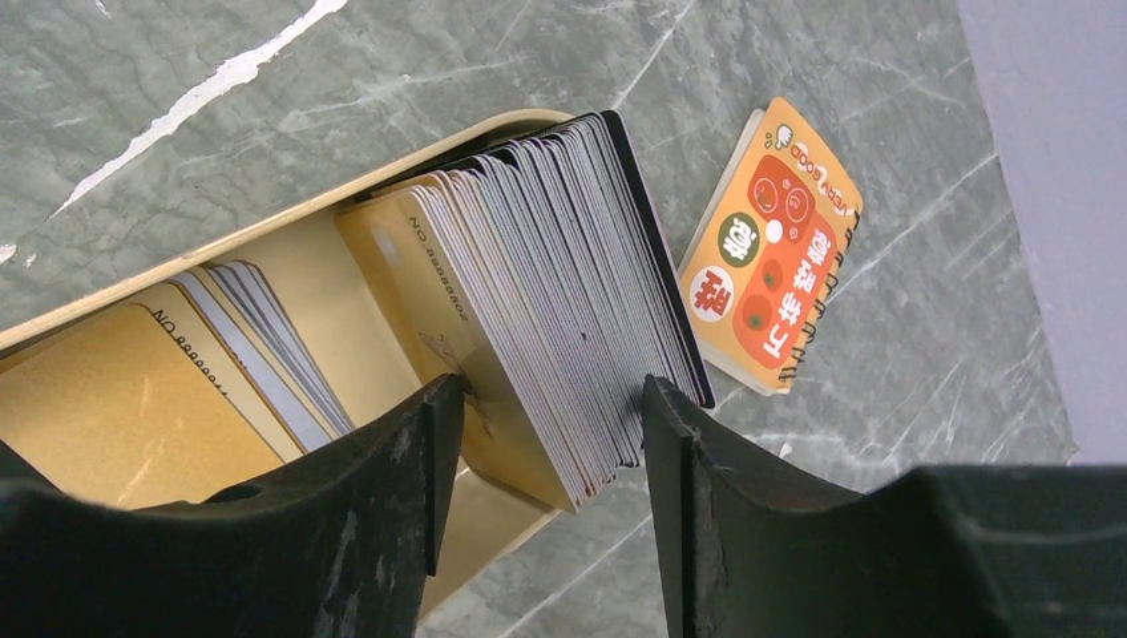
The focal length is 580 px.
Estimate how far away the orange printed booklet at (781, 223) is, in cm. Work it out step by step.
Physical span ≈ 10.9 cm
Endpoints: (717, 365), (820, 139)
Span in pixels = √((820 − 717)² + (365 − 139)²) = 248 px
Distance = focal length × physical span / span in pixels = 580 × 10.9 / 248 = 25.5 cm
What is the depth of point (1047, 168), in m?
0.36
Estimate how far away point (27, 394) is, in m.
0.12
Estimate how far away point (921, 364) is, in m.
0.35
